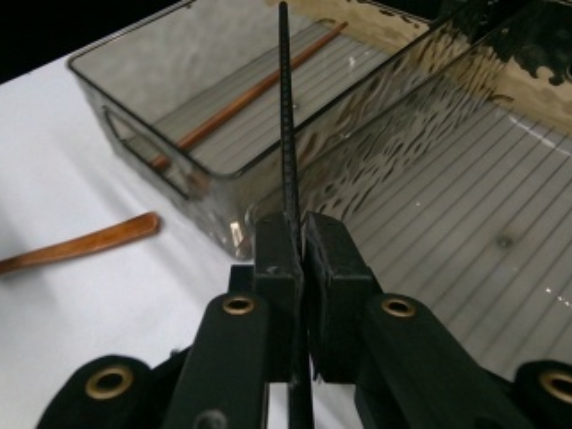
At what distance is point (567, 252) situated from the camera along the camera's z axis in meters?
0.233

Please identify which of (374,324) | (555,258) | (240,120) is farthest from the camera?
(240,120)

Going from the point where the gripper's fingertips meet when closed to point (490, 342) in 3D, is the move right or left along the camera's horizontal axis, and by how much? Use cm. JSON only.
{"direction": "right", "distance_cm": 10.3}

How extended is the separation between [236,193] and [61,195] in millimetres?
163

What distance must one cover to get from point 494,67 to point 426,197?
10.4 cm

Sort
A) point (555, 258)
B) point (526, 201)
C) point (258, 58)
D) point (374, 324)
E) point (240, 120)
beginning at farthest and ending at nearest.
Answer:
point (258, 58), point (240, 120), point (526, 201), point (555, 258), point (374, 324)

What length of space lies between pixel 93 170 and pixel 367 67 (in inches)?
9.53

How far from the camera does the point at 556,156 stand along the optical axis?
0.278 meters

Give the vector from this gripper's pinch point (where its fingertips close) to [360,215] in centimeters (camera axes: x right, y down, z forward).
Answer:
(4.6, -0.6, 13.8)

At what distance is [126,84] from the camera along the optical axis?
0.891 ft

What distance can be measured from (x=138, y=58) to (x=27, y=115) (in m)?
0.132

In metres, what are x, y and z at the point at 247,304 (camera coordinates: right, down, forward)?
(-0.007, 0.016, 0.069)

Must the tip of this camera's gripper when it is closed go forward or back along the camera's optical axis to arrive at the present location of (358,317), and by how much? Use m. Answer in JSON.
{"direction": "back", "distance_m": 0.040}

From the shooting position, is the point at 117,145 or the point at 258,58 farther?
the point at 258,58

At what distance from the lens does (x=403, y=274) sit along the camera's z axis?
226mm

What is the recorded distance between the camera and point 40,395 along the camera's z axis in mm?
188

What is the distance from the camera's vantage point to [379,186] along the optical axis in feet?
0.841

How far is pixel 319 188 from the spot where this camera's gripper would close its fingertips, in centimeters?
8.5

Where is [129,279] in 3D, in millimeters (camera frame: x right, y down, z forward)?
(-94, 39, 226)

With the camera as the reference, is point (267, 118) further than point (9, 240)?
Yes

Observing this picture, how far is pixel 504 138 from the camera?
0.949 ft

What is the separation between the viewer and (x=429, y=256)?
0.233 meters

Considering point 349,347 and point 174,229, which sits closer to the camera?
point 349,347

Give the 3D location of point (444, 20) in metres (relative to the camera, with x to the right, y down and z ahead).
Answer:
(0.097, -0.120, 0.247)

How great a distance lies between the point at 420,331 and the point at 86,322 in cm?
20.4

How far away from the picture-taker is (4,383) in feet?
0.629

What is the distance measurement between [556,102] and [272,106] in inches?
8.08
